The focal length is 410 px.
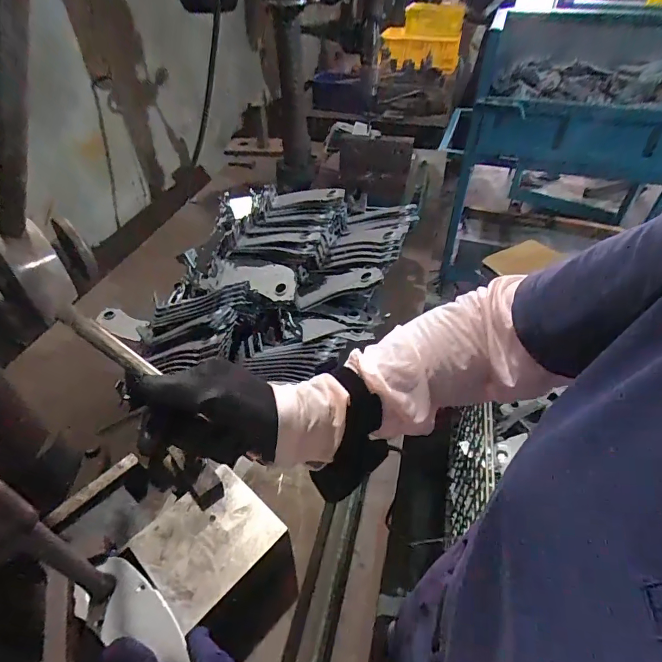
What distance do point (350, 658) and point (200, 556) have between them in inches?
8.36

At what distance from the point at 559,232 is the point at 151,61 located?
1.984 metres

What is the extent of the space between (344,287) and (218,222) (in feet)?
1.229

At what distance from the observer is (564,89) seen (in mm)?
1500

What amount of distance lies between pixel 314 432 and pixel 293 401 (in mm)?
27

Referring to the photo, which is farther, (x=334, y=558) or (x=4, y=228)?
(x=334, y=558)

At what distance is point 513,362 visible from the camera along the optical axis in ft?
1.093

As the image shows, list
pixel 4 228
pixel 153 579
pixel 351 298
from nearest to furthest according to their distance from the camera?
pixel 4 228
pixel 153 579
pixel 351 298

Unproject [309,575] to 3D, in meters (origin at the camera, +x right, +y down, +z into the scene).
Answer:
(-0.026, 0.292, 0.491)

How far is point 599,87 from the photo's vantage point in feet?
4.956

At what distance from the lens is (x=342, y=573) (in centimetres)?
50.5

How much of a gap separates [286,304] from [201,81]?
1.183 meters

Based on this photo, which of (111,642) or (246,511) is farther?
(246,511)

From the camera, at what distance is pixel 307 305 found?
80.0cm

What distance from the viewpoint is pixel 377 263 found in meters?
0.806

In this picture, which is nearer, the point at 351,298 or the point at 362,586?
the point at 362,586

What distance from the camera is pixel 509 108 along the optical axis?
53.55 inches

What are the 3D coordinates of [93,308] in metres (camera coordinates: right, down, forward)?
(-0.605, -0.057, 1.048)

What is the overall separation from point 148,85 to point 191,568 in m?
1.566

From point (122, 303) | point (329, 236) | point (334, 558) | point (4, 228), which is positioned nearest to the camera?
point (4, 228)

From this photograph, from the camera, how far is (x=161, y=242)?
1.088m

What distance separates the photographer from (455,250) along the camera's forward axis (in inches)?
73.95

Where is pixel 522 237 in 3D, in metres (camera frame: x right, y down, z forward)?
(1.007, -0.489, 2.159)
